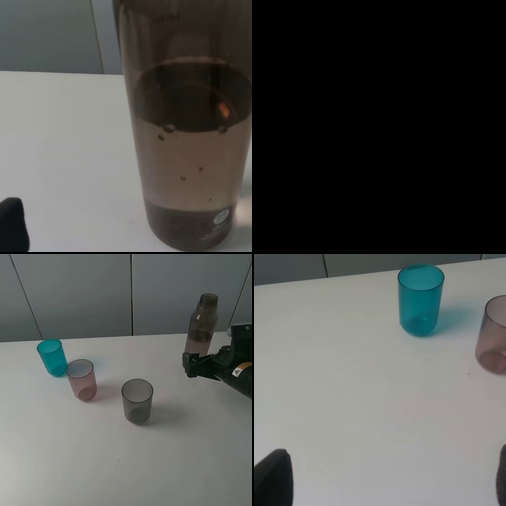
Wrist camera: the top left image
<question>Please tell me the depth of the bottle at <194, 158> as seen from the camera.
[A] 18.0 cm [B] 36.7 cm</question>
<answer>[A] 18.0 cm</answer>
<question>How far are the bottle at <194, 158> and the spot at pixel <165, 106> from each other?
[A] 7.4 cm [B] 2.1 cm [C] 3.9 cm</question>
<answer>[C] 3.9 cm</answer>
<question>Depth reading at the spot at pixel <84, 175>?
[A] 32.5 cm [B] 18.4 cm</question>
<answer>[A] 32.5 cm</answer>
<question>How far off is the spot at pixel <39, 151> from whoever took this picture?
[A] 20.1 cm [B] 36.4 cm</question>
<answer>[B] 36.4 cm</answer>
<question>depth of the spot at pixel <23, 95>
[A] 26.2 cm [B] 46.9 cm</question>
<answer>[B] 46.9 cm</answer>
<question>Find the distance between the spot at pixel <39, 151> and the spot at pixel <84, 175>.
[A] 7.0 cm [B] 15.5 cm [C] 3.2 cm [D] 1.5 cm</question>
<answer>[A] 7.0 cm</answer>
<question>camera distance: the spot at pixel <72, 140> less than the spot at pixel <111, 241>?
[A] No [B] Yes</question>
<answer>[A] No</answer>
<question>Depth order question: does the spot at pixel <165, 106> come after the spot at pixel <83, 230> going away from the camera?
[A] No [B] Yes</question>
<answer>[A] No</answer>
